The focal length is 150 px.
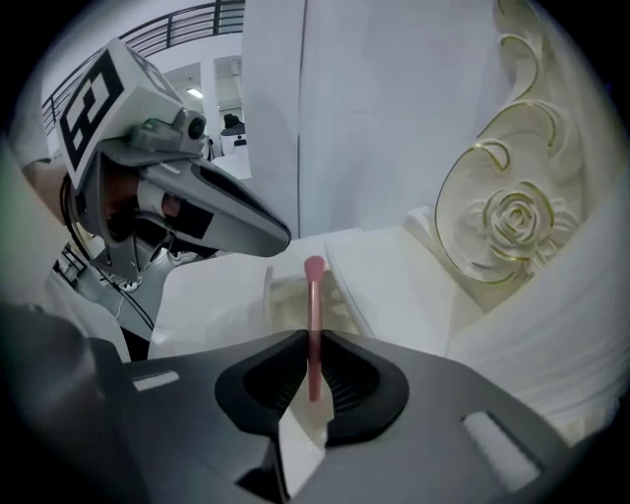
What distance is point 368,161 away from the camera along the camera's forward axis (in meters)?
0.29

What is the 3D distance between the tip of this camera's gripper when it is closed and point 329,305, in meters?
0.10

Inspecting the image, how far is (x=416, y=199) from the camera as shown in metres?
0.20

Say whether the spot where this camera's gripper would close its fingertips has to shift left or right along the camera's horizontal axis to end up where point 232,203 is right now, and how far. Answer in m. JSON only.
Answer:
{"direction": "left", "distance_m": 0.041}

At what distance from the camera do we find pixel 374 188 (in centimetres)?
29.5

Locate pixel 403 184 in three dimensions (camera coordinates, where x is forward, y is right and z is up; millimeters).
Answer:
(224, 154, 123)

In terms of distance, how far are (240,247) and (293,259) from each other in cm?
18.4

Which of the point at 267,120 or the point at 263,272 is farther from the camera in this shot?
the point at 267,120

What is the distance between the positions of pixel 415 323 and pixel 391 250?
3.52 inches

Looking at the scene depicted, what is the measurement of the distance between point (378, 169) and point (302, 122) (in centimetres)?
50.1

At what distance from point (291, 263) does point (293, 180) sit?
61.2 centimetres

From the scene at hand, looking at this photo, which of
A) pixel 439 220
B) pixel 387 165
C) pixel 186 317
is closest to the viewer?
pixel 439 220

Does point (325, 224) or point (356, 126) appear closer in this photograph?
point (356, 126)

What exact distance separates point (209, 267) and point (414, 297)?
1.048 feet

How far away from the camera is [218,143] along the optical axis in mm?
1660

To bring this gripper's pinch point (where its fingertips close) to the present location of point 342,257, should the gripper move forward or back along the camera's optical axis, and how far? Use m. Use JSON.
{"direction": "forward", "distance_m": 0.051}

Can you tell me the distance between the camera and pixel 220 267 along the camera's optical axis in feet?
0.81

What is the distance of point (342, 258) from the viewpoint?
0.16 meters

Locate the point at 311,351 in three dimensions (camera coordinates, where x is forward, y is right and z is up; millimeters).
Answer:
(99, -3, -73)

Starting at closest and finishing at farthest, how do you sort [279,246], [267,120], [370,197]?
1. [279,246]
2. [370,197]
3. [267,120]

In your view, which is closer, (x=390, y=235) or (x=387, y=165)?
(x=390, y=235)

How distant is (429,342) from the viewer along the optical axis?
0.303ft

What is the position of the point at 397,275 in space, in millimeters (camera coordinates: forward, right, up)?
(141, 85, -21)

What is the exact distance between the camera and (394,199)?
25.1 centimetres

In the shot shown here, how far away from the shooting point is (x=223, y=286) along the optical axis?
0.724 feet

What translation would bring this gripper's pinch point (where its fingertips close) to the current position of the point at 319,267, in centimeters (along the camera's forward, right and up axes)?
(2.1, 1.1, 4.2)

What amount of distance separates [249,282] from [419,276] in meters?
0.24
